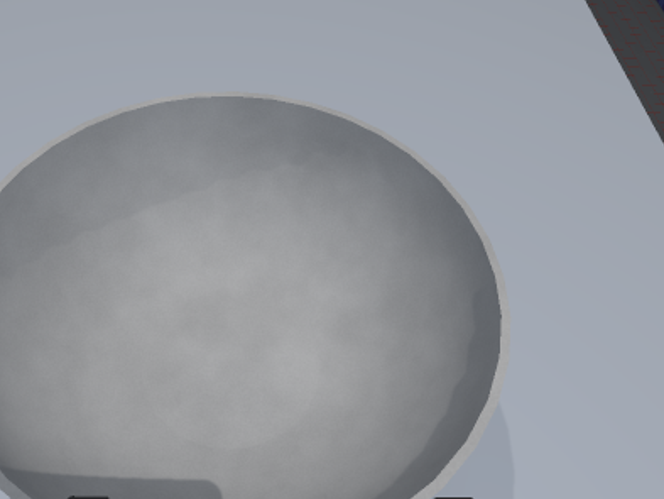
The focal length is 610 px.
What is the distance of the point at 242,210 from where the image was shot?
279mm

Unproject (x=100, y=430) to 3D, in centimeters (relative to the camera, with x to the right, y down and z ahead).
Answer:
(-8.7, 6.8, 21.6)

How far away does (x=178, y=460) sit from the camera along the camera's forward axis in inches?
8.65

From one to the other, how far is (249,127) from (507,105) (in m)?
0.187

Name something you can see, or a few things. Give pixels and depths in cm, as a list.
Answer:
- bowl (223, 329): 26.0 cm

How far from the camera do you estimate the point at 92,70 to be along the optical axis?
362 millimetres

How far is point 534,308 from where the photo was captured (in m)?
0.294

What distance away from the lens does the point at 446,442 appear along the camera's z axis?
0.631 feet

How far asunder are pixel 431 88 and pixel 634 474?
0.240 meters

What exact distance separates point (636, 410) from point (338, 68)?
0.251 meters

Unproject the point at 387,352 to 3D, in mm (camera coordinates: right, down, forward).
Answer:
(22, 42, 250)

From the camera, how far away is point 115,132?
24.3 centimetres

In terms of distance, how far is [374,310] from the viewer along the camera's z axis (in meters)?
0.262

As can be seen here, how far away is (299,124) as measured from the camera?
0.262 metres
